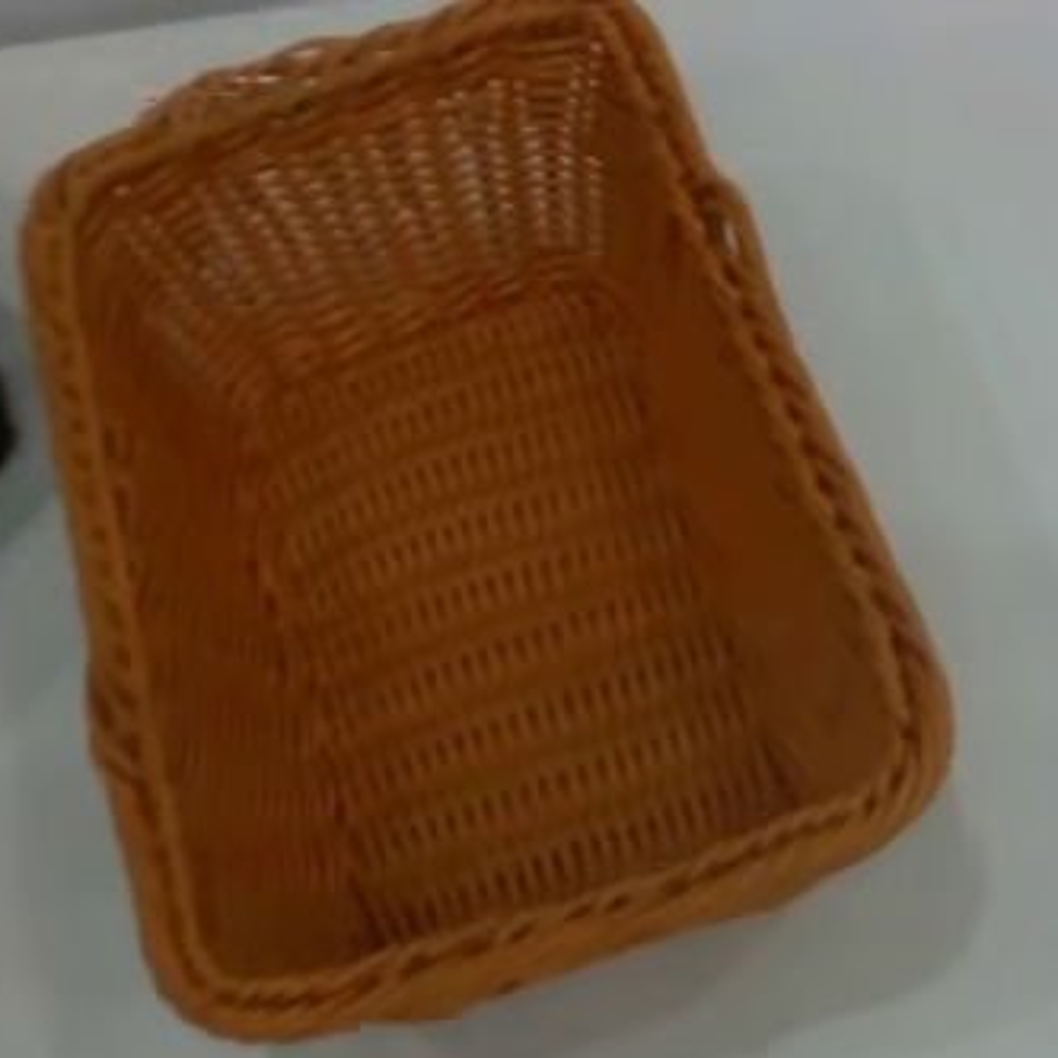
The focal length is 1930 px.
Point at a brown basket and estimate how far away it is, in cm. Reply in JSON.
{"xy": [511, 654], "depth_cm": 57.4}
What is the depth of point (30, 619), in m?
0.617
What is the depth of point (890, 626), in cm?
46.2
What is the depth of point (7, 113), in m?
0.734
